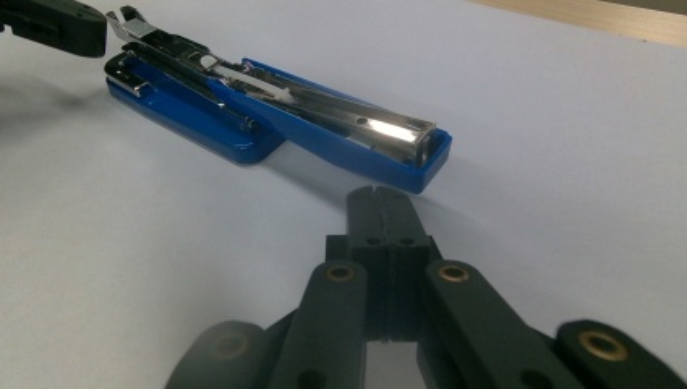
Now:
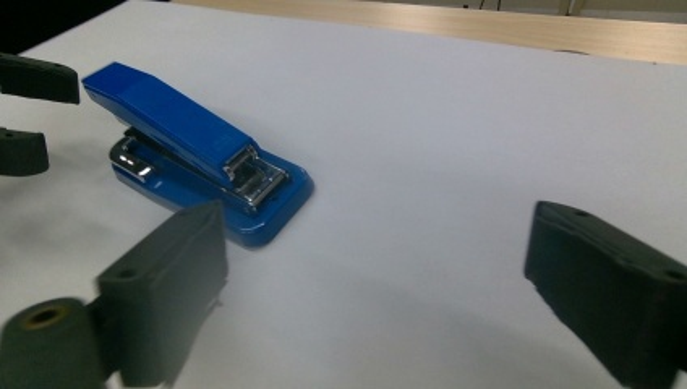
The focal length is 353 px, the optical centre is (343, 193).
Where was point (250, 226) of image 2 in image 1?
[242, 142]
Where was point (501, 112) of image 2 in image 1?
[494, 69]
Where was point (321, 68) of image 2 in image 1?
[324, 15]
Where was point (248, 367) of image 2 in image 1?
[231, 263]
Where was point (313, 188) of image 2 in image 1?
hidden
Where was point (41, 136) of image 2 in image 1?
moved
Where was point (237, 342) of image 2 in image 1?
[222, 242]
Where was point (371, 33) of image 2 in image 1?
out of view
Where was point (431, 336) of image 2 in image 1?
hidden
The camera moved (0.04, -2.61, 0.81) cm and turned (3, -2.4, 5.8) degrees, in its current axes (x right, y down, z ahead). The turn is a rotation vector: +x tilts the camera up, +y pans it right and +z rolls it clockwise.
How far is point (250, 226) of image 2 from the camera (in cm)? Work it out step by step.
Same point in image 1: (242, 142)
Lens distortion: small
Corrected for the turn = (242, 142) rotated by (-3, 2.4, -5.8) degrees = (255, 171)
Disparity in y = 171 - 226 = -55 px
Pixels from centre = 171 - 193 = -22 px
Depth = (focal length × move down - pixels from centre × move ahead) / disparity = (353 × (-2.61) - (-22) × 0.81) / (-55) = (-921.33 - (-17.82)) / (-55) = -903.51 / (-55) = 16.4 cm
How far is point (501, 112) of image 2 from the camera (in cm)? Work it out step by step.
Same point in image 1: (494, 69)
Lens distortion: small
Corrected for the turn = (494, 69) rotated by (-3, 2.4, -5.8) degrees = (496, 72)
Disparity in y = 72 - 112 = -40 px
Pixels from centre = 72 - 193 = -121 px
Depth = (focal length × move down - pixels from centre × move ahead) / disparity = (353 × (-2.61) - (-121) × 0.81) / (-40) = (-921.33 - (-98.01)) / (-40) = -823.32 / (-40) = 20.6 cm
